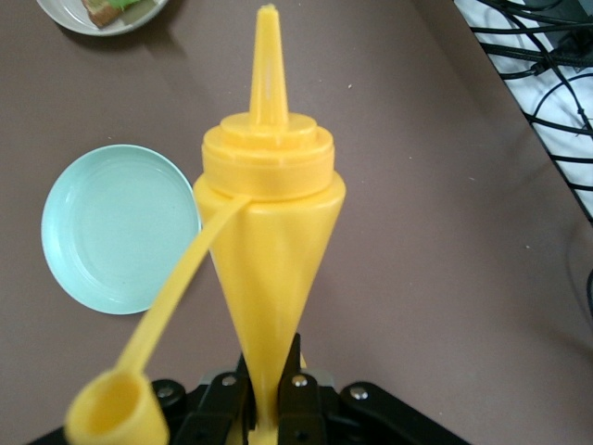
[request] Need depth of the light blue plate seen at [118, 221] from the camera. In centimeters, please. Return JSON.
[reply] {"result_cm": 43.7}
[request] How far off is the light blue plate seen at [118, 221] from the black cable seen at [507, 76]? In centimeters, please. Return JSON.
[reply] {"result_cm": 48.9}
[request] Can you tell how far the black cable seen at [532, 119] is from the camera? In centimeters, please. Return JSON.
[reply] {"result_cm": 40.4}
